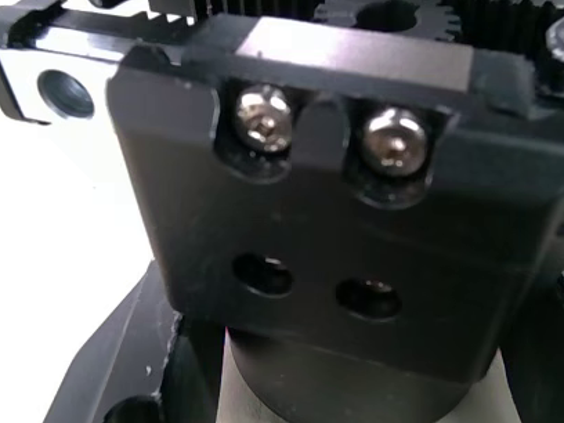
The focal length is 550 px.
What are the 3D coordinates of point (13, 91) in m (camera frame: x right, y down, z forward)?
(-0.030, -0.013, 0.062)

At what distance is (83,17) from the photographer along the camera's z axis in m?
0.063

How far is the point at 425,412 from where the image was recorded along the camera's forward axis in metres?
0.080

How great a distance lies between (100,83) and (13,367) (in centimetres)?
6.6

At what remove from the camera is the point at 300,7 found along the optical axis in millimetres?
67

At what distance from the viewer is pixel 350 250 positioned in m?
0.048

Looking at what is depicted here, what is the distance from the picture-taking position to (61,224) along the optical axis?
0.120m

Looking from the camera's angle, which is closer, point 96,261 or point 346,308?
point 346,308

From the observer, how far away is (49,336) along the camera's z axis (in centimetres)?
10.3

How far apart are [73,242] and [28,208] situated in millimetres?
17

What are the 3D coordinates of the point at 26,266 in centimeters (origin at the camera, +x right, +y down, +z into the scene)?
(-5.2, 1.1, 11.3)

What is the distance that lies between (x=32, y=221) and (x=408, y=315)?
3.82 inches

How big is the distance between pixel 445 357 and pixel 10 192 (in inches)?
4.33

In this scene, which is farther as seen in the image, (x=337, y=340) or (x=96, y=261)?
(x=96, y=261)

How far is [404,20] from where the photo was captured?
0.199ft

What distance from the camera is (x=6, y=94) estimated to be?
0.063m

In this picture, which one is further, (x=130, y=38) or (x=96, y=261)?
(x=96, y=261)

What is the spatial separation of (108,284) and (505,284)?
82mm

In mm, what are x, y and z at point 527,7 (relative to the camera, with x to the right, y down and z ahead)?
(28, -23, 60)

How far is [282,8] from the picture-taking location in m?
0.067
